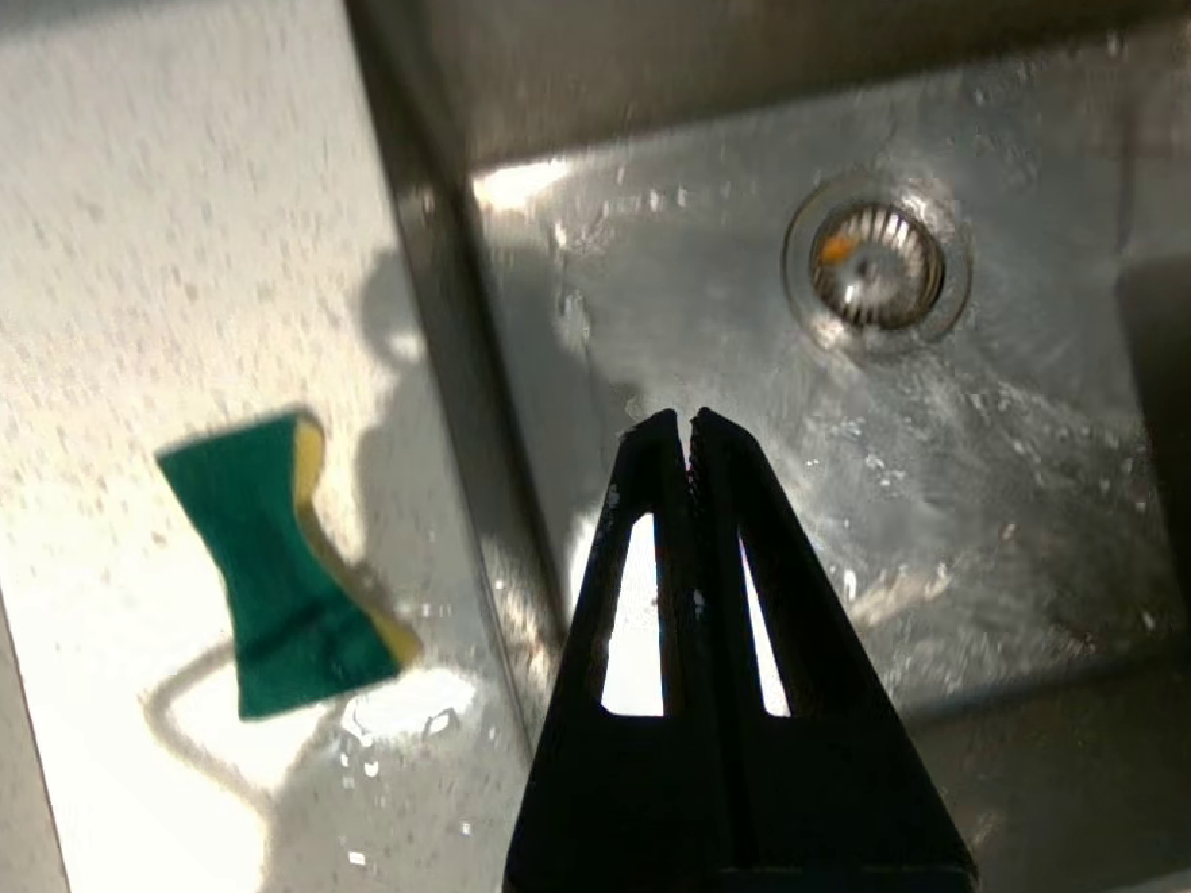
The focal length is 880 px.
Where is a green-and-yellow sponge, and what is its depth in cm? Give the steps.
Pixel: (284, 577)
Opposite edges: (245, 423), (335, 697)
Span in pixels = √((335 − 245)² + (697 − 423)²) = 288 px
Real span ≈ 9.5 cm
Depth = focal length × real span ÷ span in pixels = 880 × 9.5 ÷ 288 = 29.0 cm
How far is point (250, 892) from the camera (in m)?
0.28
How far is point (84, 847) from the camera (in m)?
0.27
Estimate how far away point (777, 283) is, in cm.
53.7
